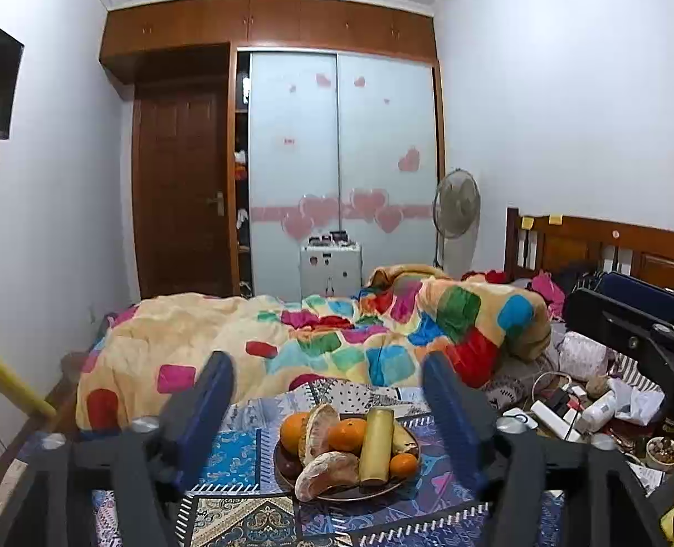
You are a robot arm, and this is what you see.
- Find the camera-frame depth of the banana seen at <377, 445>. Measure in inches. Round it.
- 15 inches
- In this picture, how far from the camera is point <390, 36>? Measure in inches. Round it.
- 83 inches
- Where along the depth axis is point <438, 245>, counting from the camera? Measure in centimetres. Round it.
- 228 centimetres
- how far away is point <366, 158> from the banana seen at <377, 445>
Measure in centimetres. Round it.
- 215 centimetres
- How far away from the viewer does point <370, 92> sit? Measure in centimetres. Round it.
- 219 centimetres
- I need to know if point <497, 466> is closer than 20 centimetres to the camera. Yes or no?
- yes
